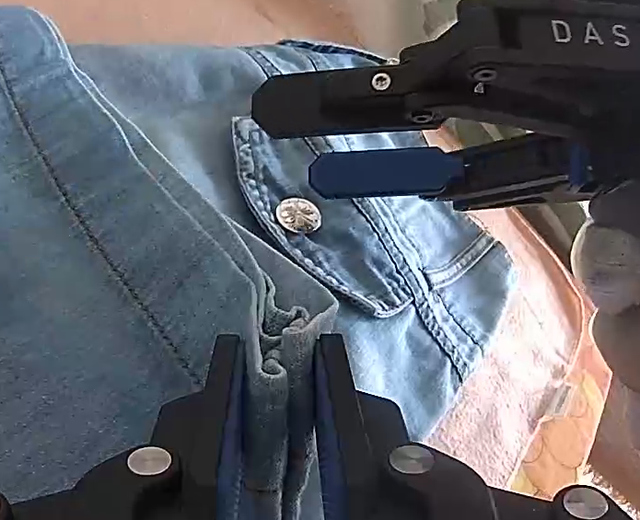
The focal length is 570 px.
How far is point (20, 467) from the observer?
12.6 centimetres

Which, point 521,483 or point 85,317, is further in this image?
point 521,483

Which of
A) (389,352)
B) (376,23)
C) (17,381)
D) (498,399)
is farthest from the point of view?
(376,23)

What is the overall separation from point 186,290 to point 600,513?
0.424 feet

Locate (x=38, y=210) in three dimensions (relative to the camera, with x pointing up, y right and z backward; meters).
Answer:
(0.015, -0.094, -0.172)

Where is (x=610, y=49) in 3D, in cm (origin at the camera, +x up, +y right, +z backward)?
(4.8, 6.9, -11.5)

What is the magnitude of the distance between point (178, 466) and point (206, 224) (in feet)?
0.353

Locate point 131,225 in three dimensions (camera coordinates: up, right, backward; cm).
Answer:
(1.1, -6.1, -17.6)

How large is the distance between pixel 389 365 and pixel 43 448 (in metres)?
0.152

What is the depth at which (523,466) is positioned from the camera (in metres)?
0.279

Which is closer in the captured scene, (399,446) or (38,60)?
(399,446)

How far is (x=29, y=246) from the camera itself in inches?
6.44

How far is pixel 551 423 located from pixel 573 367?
70 mm

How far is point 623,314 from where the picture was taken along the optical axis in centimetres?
16.0

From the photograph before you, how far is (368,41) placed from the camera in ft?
1.782

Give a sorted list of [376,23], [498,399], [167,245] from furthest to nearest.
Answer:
[376,23] > [498,399] > [167,245]

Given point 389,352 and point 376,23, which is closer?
point 389,352

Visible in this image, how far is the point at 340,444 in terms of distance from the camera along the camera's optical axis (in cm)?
8.5

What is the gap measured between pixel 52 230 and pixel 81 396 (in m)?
0.057

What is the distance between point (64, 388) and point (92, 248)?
48 mm

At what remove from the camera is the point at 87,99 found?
198mm

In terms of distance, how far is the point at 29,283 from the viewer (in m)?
0.157

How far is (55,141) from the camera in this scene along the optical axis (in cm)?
18.6
